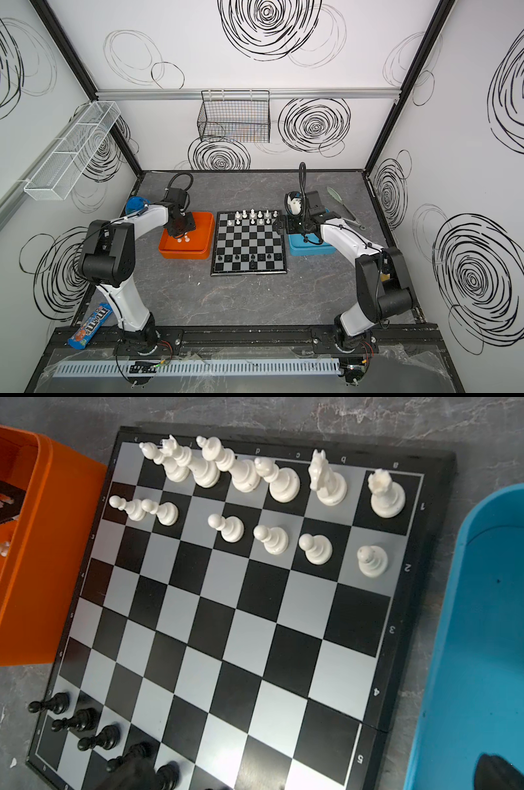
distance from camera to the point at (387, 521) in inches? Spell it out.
seven inches

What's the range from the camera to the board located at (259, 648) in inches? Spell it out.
eight inches

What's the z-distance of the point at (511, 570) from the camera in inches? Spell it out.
six inches

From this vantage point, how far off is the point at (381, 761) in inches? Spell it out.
seven inches

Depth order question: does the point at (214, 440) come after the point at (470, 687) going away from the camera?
yes

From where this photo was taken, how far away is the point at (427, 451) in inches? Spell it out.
seven inches

